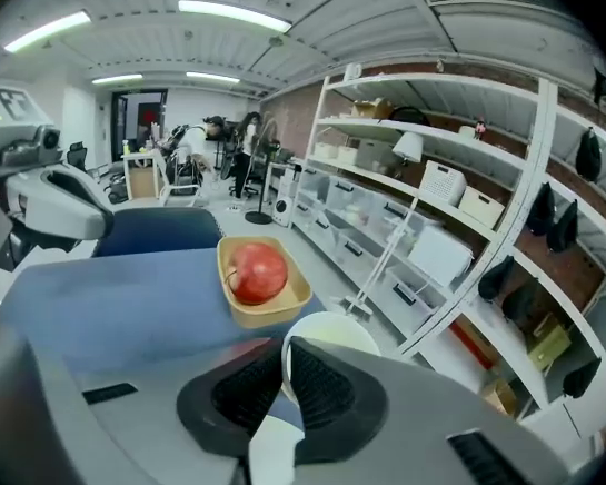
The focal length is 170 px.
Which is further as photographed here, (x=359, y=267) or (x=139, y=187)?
(x=139, y=187)

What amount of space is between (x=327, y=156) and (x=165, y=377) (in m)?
1.933

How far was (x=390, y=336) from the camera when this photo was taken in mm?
1129

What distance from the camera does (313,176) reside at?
180.3 cm

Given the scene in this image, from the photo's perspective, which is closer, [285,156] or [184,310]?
[184,310]

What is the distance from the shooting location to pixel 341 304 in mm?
1259

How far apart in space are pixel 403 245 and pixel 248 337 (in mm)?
1143

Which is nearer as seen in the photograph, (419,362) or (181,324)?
(181,324)

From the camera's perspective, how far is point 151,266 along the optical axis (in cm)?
21.9

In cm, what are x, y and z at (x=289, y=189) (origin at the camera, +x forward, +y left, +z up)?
(247.3, 19.3, 79.8)

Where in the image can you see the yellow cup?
[329, 329]

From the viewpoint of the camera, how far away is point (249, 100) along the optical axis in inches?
181.57

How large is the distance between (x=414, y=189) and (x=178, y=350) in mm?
1329

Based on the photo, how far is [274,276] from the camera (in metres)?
0.187

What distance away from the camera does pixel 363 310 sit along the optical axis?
3.777 ft

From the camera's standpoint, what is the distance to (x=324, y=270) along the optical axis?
1716mm

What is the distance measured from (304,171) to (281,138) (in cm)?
254.4

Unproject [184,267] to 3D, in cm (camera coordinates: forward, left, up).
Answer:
(24.3, 20.3, -4.1)
